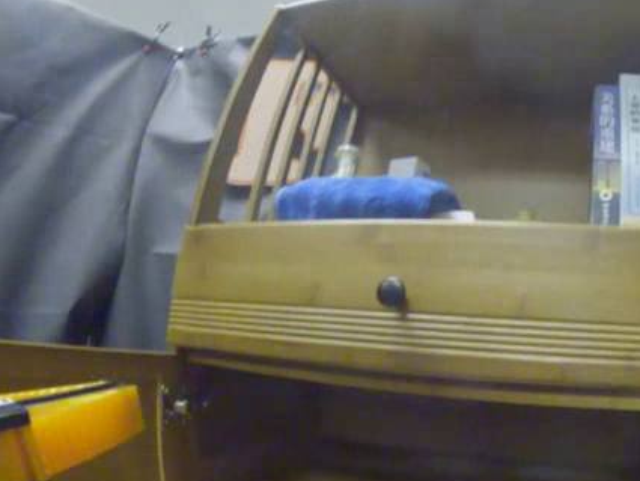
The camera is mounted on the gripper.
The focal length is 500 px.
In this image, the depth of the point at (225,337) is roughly 42.8 cm.
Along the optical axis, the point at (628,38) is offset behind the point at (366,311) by 10.9 cm.
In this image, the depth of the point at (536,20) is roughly 51.7 cm.
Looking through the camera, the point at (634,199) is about 36.7 cm away.
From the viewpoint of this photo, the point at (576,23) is 49.3 cm away.
